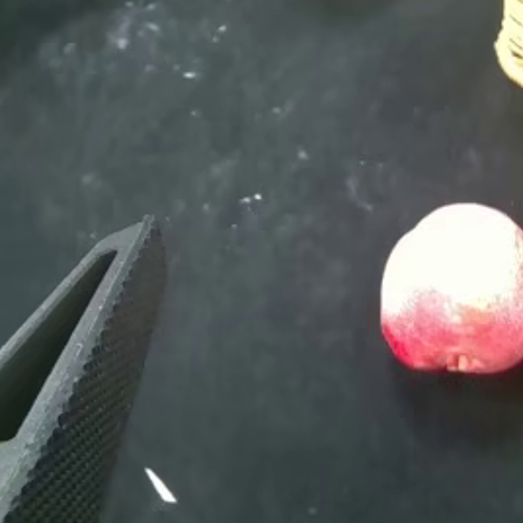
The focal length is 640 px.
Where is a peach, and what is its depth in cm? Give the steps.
Pixel: (463, 289)
Endpoints: (464, 203), (464, 371)
Apparent size = 371 − 203 = 168 px
True size ≈ 6.8 cm
Distance = focal length × true size ÷ apparent size = 640 × 6.8 ÷ 168 = 25.9 cm
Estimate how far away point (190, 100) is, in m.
0.373
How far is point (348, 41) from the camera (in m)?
0.365
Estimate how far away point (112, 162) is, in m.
0.368
